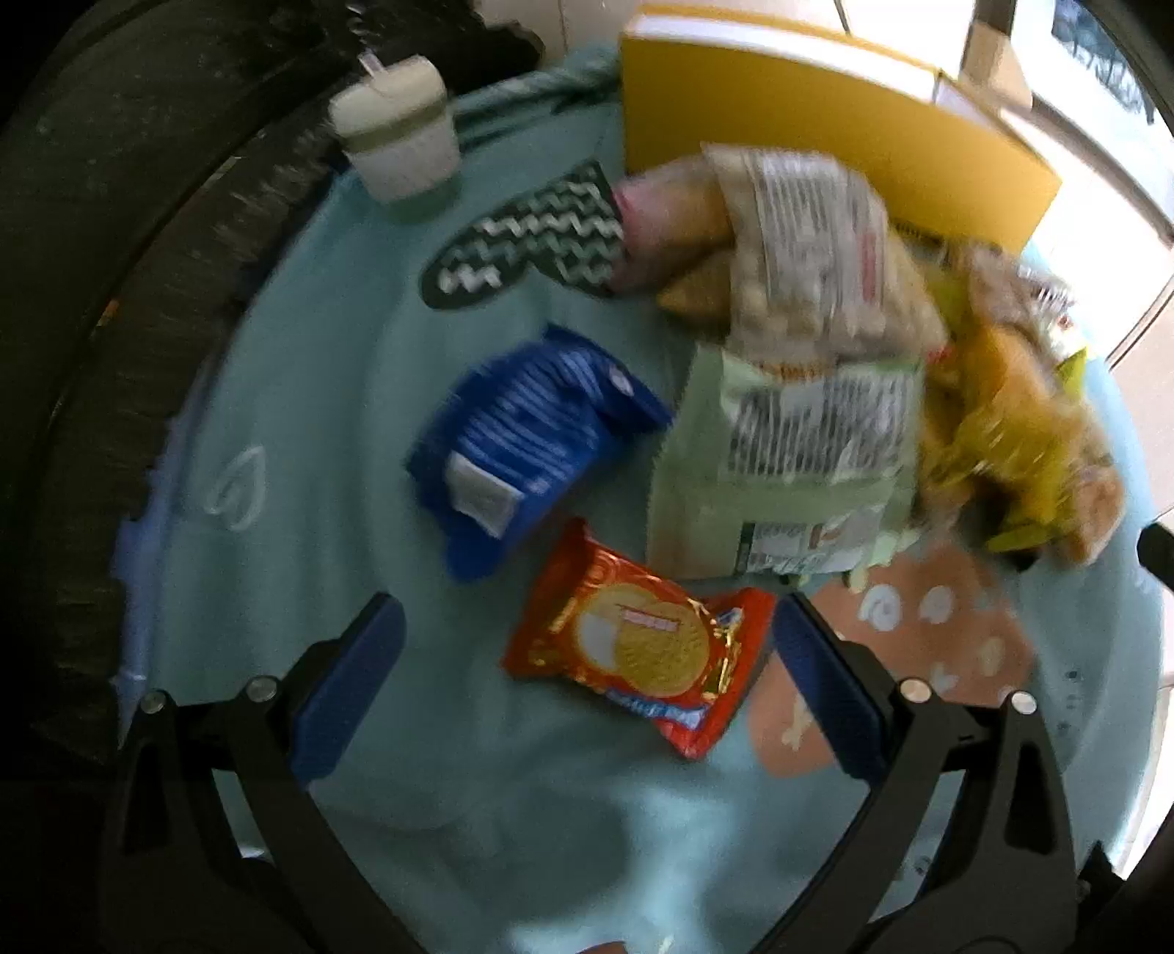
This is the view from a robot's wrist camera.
Operator: From the camera's own point of view, is the pale green packet at (x=776, y=475) toward its right or left?
Robot: right
Operator: Which of the pale green packet at (x=776, y=475) or the red foil biscuit packet at (x=613, y=627) leaves more empty space between itself and the bottom of the image?
Robot: the pale green packet
Operator: If the camera had to face the pale green packet at (x=776, y=475) squarely, which way would it rotate, left or right?
Robot: right
